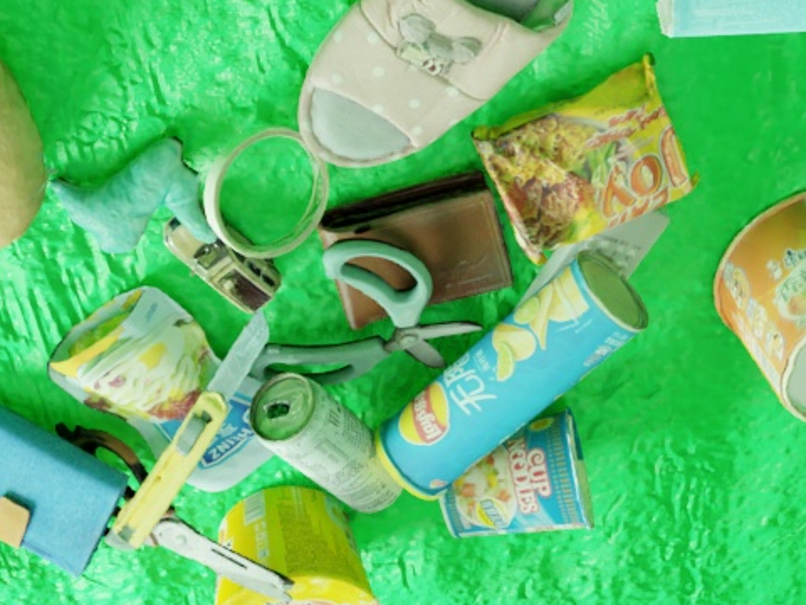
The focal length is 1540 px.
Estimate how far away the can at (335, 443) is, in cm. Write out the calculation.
Opposite edges: (260, 385), (395, 500)
Actual size ≈ 13.1 cm
Apparent size = √((395 - 260)² + (500 - 385)²) = 177 px
Distance = focal length · actual size / apparent size = 1540 · 13.1 / 177 = 114.0 cm
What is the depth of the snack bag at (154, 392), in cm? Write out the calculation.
Opposite edges: (85, 318), (264, 462)
Actual size ≈ 16.8 cm
Apparent size = √((264 - 85)² + (462 - 318)²) = 230 px
Distance = focal length · actual size / apparent size = 1540 · 16.8 / 230 = 112.5 cm
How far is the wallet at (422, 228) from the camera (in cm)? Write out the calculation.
Opposite edges: (324, 246), (495, 197)
Actual size ≈ 12.3 cm
Apparent size = √((495 - 324)² + (246 - 197)²) = 178 px
Distance = focal length · actual size / apparent size = 1540 · 12.3 / 178 = 106.4 cm
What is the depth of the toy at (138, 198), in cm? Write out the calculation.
Opposite edges: (71, 221), (195, 172)
Actual size ≈ 8.6 cm
Apparent size = √((195 - 71)² + (221 - 172)²) = 133 px
Distance = focal length · actual size / apparent size = 1540 · 8.6 / 133 = 99.6 cm
